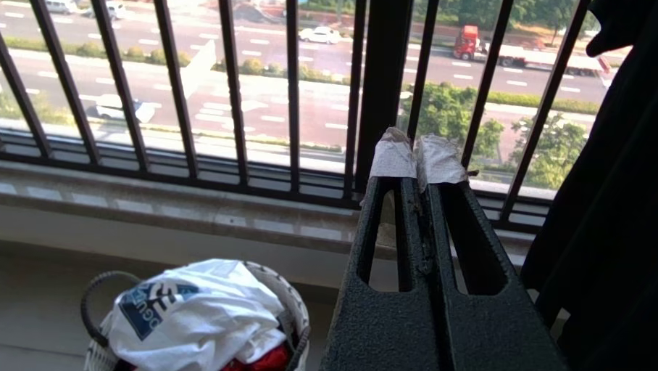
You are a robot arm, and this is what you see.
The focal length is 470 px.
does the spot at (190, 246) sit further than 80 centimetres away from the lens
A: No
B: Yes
B
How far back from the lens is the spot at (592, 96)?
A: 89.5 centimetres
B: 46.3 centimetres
A
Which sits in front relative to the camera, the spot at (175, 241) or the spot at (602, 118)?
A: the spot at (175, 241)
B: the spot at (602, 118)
B
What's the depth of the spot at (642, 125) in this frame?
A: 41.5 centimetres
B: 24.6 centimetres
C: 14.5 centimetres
A
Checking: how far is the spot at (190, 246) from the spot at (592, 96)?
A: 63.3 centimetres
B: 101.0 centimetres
B
